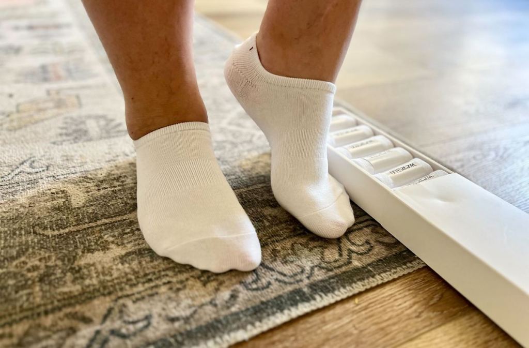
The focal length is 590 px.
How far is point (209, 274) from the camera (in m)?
0.52
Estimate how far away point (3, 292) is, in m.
0.49
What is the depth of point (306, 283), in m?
0.53
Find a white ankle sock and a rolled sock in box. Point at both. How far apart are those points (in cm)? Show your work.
White ankle sock: at (292, 139), depth ≈ 60.7 cm
Rolled sock in box: at (384, 160), depth ≈ 64.8 cm
Difference in the image plane ≈ 10.4 cm
Depth difference = 64.8 − 60.7 = 4.1 cm
Distance = √(difference in the image plane² + depth difference²) = √(10.4² + 4.1²) = 11.2 cm
